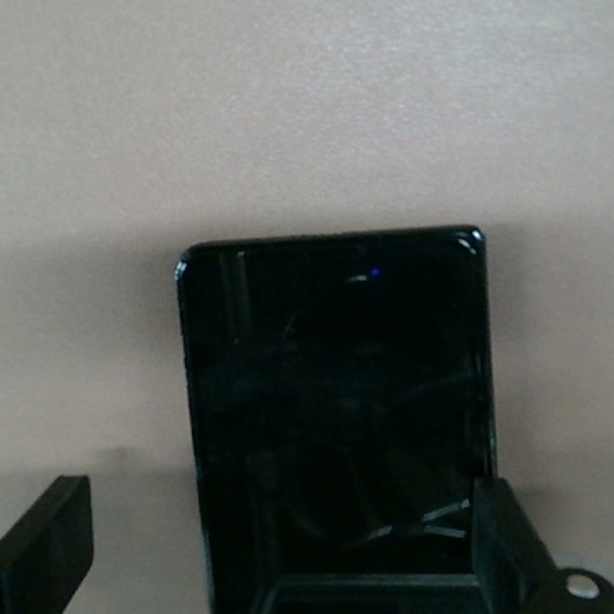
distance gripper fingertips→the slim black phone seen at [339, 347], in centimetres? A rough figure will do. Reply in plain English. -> Straight-line range from the fingertips to the slim black phone: 5 centimetres.
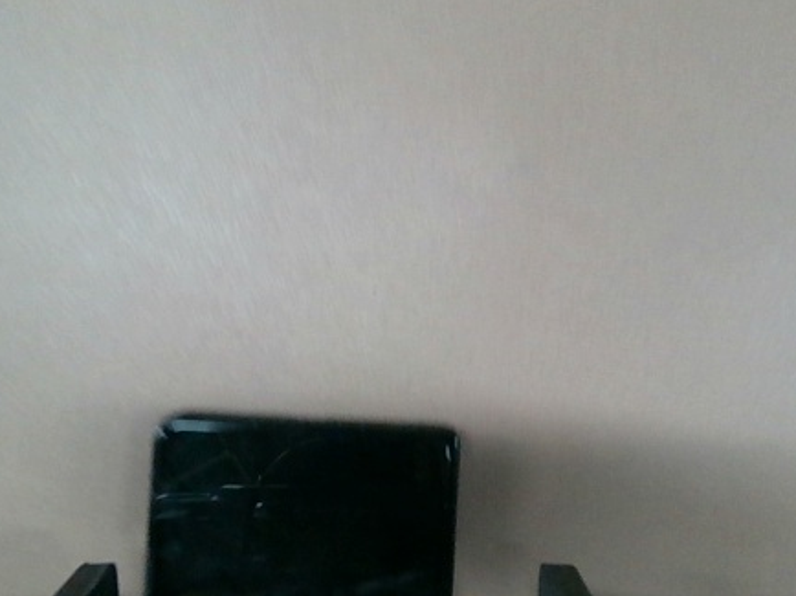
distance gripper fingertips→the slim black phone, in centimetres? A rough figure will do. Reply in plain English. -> Straight-line range from the fingertips to the slim black phone: 2 centimetres.
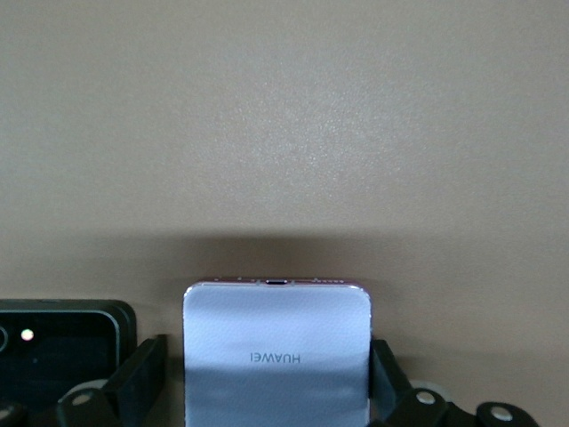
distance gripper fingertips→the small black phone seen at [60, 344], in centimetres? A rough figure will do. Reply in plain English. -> Straight-line range from the fingertips to the small black phone seen at [60, 344]: 9 centimetres.
